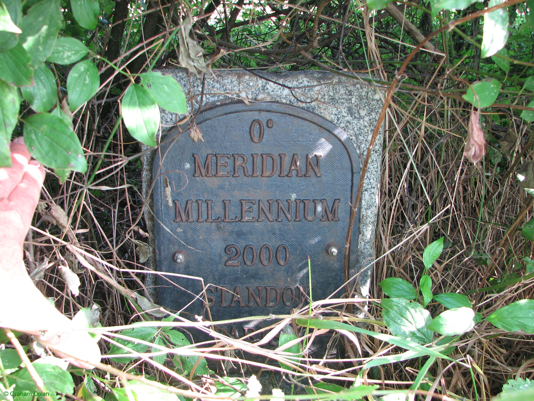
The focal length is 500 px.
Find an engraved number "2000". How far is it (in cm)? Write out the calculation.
Position in the image: (252, 250)
Endpoints: (227, 254), (289, 254)
Span in pixels = 289 - 227 = 62 px
Real span ~ 7.0 cm
Distance from the camera = focal length * real span / span in pixels = 500 * 7.0 / 62 = 56.5 cm
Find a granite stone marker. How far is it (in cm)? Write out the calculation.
Position in the image: (263, 194)
Endpoints: (199, 314), (327, 74)
Span in pixels = sqrt((327 - 199)**2 + (314 - 74)**2) = 272 px
Real span ~ 30.0 cm
Distance from the camera = focal length * real span / span in pixels = 500 * 30.0 / 272 = 55.1 cm
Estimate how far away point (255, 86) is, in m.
0.53
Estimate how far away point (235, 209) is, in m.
0.55
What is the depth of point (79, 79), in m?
0.39
